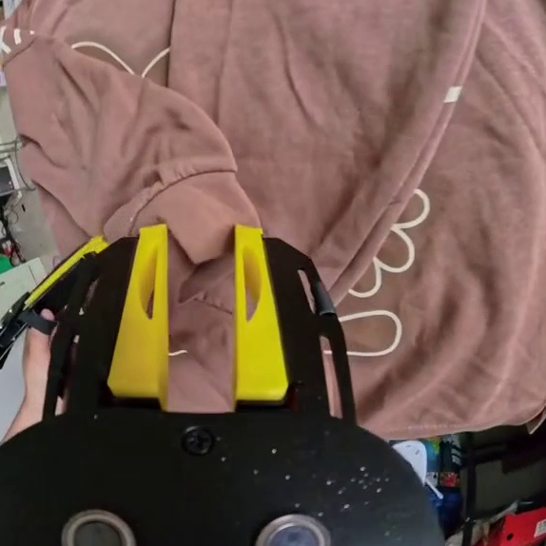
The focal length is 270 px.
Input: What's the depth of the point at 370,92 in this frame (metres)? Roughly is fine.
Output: around 0.13 m
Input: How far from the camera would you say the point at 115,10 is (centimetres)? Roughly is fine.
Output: around 14 cm
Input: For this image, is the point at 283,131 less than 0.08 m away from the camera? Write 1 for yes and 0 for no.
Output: 0
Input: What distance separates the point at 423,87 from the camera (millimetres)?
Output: around 115 mm
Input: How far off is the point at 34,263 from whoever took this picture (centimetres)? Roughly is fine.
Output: around 136 cm
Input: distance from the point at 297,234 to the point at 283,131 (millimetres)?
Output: around 69 mm
